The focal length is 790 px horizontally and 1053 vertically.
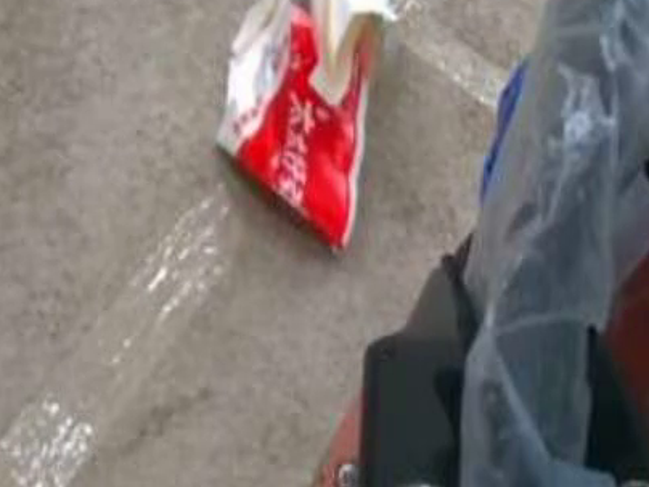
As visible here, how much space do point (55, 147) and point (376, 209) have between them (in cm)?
21.9

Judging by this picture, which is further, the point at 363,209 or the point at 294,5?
the point at 294,5

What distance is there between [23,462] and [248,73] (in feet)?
0.80

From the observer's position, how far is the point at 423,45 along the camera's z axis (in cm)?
66.3

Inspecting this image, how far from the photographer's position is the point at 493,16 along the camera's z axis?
70.1 cm

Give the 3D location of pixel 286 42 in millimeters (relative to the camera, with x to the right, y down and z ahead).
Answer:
(-23, -101, 546)

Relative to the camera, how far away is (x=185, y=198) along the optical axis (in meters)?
0.54

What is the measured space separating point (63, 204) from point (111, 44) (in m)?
0.12

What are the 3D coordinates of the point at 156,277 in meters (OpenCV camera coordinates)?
(-0.104, 0.017, 0.507)

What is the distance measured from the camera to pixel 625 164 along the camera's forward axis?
123 mm

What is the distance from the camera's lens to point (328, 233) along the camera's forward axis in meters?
0.53

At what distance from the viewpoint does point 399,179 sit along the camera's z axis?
1.924ft

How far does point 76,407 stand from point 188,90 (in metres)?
0.21

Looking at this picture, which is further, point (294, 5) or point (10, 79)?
point (294, 5)

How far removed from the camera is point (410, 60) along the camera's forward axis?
2.138ft

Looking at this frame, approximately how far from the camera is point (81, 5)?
60.9 centimetres

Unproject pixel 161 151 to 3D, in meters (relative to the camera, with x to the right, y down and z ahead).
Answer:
(-0.109, -0.046, 0.557)

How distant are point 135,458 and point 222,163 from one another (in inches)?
7.04

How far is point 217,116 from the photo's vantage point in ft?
1.91

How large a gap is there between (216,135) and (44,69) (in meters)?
0.12
